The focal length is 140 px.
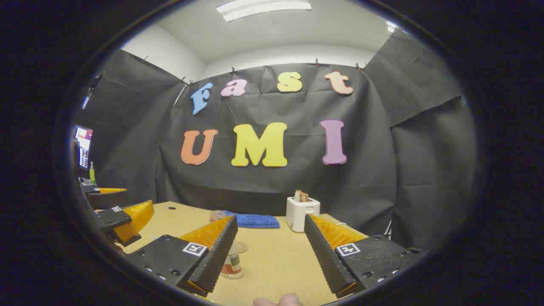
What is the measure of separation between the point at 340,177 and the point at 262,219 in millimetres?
479

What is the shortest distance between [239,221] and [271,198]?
0.231 metres

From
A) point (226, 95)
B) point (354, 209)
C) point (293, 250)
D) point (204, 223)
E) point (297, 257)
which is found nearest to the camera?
point (297, 257)

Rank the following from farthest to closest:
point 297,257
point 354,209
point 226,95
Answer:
point 226,95 → point 354,209 → point 297,257

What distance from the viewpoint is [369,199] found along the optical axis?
0.592 meters

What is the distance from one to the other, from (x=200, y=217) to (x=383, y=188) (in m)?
1.053

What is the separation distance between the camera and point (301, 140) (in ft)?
2.514

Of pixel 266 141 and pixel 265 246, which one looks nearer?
pixel 265 246

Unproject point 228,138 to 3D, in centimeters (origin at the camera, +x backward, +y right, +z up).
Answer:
(-86.4, -30.3, 13.6)

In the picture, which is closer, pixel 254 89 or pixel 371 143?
pixel 371 143

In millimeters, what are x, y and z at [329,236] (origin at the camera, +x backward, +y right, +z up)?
(-88, 47, -75)

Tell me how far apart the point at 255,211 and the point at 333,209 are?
450 millimetres

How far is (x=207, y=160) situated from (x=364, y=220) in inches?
42.03

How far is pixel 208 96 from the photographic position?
1.054 meters

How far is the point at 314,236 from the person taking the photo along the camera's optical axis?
0.099 metres

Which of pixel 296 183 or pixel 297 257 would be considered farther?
pixel 296 183

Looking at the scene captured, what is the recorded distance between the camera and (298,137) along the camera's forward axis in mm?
778

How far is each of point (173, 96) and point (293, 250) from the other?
1.784m

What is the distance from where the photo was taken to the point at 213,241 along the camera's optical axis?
0.265 feet

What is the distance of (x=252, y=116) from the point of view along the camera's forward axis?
0.883m

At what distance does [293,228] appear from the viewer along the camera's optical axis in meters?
0.499

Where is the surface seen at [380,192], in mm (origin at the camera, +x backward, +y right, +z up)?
(-581, 614, -235)

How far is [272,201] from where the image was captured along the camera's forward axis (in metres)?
0.716
